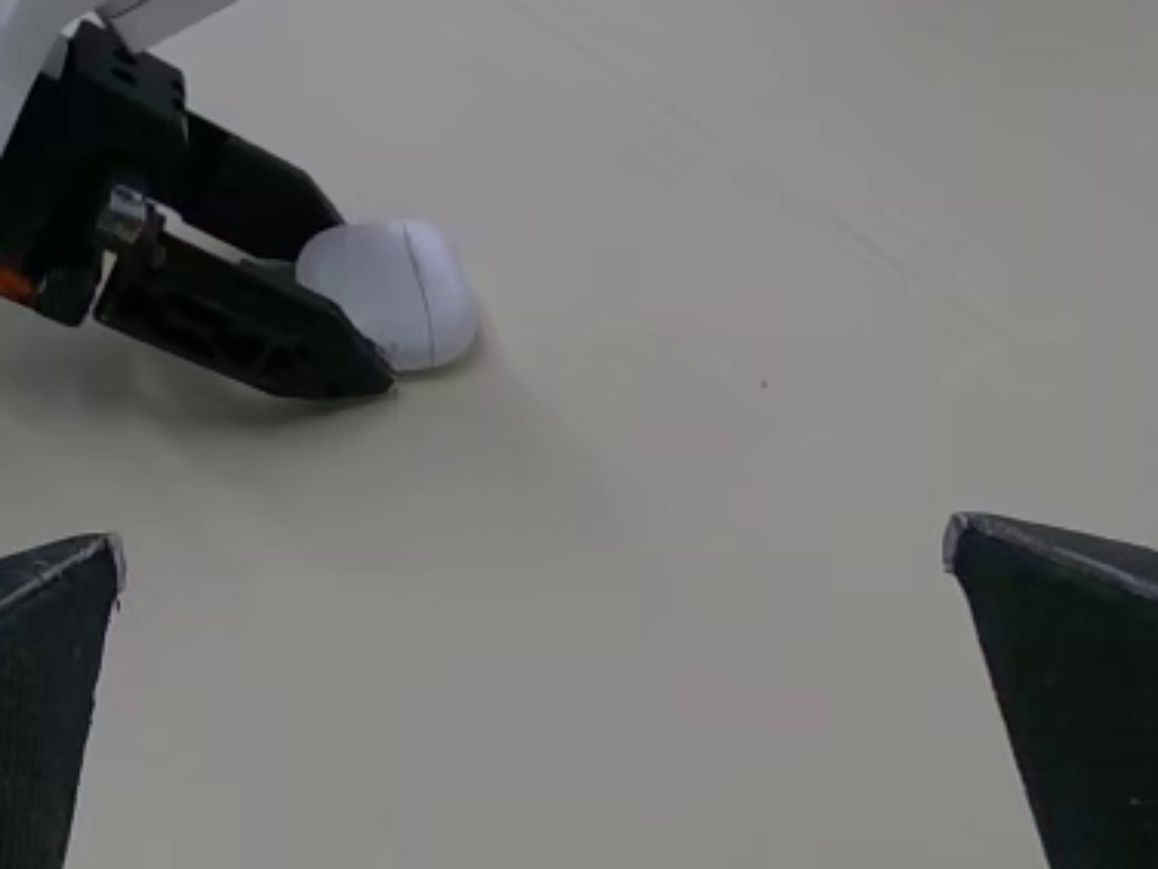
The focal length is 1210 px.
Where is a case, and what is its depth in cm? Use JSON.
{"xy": [392, 288], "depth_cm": 31.3}
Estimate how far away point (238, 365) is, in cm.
29.0
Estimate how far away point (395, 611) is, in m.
0.259
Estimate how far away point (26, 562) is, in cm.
9.1
